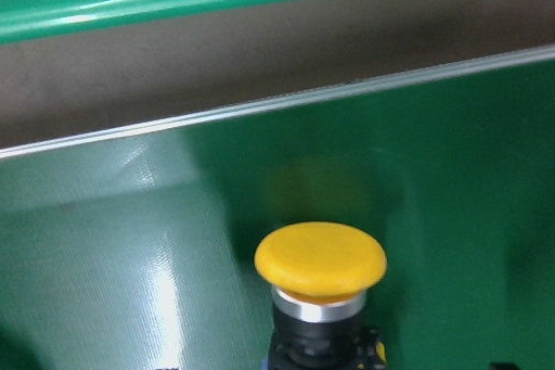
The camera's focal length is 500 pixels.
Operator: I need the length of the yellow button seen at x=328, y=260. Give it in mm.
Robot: It's 40 mm long.
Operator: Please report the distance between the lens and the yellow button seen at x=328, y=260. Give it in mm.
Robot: About 150 mm from the camera.
